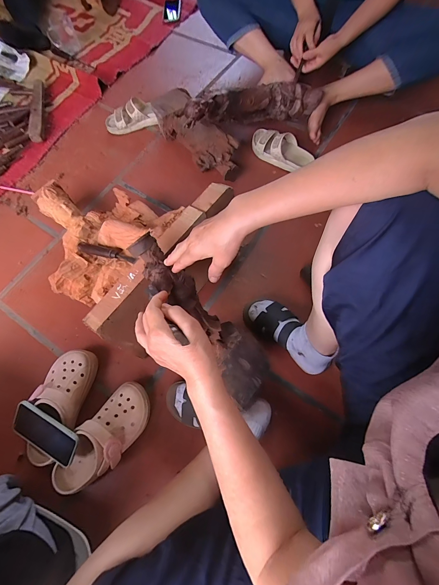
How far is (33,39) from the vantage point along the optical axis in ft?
3.767

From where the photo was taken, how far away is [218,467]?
12.09 inches

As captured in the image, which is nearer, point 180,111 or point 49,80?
point 180,111

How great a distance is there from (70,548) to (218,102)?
112.1 cm

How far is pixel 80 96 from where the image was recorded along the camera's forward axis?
107.8 cm

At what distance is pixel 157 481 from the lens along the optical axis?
0.595 meters

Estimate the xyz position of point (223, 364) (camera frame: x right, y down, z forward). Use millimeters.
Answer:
(7, 131, 493)

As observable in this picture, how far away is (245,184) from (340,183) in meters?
0.654

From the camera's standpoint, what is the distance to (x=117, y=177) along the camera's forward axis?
913mm

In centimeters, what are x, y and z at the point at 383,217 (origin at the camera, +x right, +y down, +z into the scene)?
(17.6, -8.0, 29.2)

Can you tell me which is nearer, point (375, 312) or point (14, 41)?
point (375, 312)

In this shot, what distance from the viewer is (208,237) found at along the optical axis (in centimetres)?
37.3

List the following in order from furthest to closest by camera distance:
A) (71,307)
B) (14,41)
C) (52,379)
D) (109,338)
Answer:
(14,41)
(71,307)
(52,379)
(109,338)

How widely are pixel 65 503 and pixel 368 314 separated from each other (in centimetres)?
71.2

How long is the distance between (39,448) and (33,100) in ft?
4.046

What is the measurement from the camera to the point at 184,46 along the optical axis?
1.203 metres

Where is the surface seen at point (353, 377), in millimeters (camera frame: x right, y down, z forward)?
(191, 121, 387)

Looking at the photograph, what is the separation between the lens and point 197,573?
12.75 inches

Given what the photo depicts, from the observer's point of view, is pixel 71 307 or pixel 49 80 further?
pixel 49 80

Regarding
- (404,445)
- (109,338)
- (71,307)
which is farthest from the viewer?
(71,307)

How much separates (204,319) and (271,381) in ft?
0.833

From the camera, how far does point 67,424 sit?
573 millimetres

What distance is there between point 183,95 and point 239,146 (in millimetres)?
267
